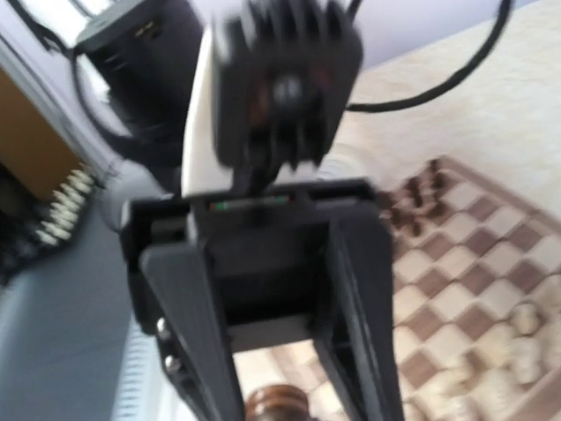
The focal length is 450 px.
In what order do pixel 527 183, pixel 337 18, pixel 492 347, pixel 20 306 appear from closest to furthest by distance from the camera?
pixel 337 18 < pixel 492 347 < pixel 527 183 < pixel 20 306

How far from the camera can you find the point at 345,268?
0.473 feet

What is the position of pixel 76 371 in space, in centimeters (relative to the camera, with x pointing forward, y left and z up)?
(56.7, 28.1, -22.1)

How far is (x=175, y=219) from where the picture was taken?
0.159m

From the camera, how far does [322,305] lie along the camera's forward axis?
6.92 inches

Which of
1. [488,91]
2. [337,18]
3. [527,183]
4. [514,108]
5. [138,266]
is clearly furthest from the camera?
[488,91]

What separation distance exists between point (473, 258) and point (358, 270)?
29.7 centimetres

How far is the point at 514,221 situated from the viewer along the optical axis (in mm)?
400

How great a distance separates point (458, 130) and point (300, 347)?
34.8cm

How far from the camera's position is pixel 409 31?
749mm

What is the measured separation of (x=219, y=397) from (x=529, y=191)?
43.9 cm

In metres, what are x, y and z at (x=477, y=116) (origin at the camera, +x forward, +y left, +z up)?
(0.560, -0.260, 0.123)

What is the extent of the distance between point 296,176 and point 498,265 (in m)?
0.285

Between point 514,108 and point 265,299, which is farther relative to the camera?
point 514,108

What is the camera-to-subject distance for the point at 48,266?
80.7 cm

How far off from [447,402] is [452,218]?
0.189 meters

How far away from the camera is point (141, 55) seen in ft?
0.587

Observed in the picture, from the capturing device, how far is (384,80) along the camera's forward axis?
2.379ft

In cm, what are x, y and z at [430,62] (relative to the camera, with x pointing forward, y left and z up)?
(70.0, -24.6, 24.3)

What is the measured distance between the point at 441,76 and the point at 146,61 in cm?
58.6

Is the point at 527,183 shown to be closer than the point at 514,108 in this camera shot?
Yes

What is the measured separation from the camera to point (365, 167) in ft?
1.892
